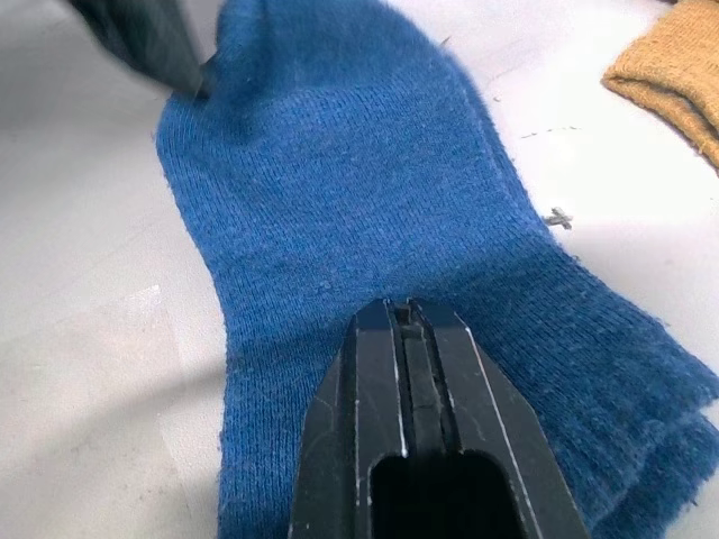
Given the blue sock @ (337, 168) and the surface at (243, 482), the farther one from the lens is the blue sock @ (337, 168).
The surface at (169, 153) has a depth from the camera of 0.115 meters.
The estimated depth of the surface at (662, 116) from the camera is 0.138 meters.
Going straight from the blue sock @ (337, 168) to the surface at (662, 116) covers 0.107 meters.
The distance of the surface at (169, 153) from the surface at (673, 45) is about 0.163 meters.
